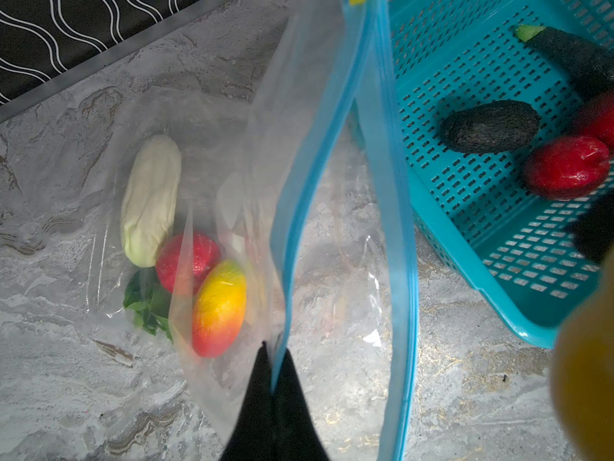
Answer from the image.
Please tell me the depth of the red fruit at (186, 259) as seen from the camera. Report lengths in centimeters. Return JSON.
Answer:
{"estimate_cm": 24.5}
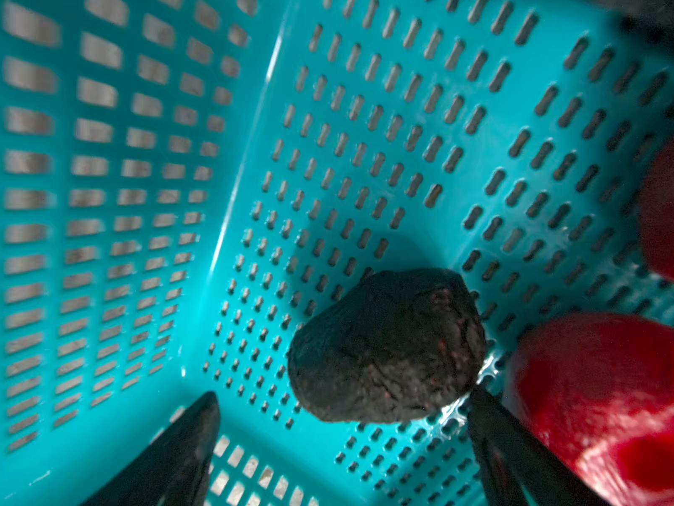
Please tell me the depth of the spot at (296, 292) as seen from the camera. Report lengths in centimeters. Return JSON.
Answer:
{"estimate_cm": 15.1}
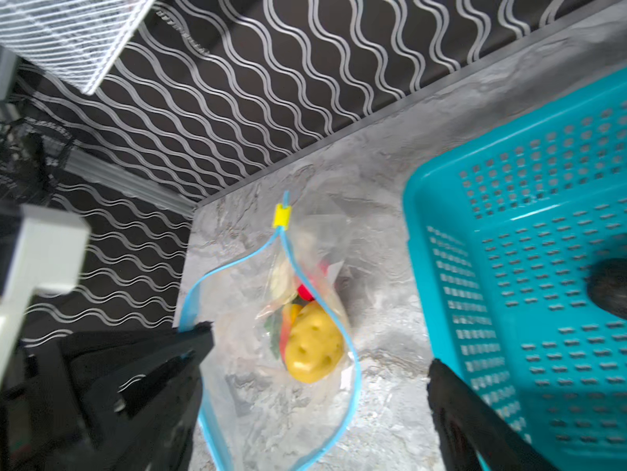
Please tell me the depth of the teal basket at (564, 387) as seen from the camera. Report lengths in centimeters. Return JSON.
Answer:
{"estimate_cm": 21.9}
